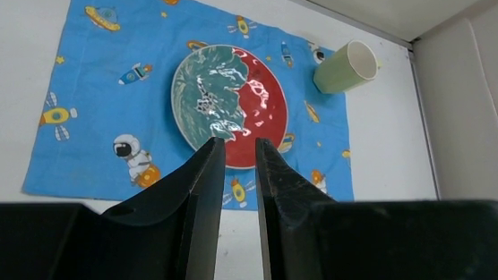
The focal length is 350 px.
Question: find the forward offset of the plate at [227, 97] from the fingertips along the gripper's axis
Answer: The remaining forward travel before the fingers are even with the plate at [227, 97] is 30.4cm.

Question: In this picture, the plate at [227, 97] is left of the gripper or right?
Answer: The plate at [227, 97] lies to the gripper's left.

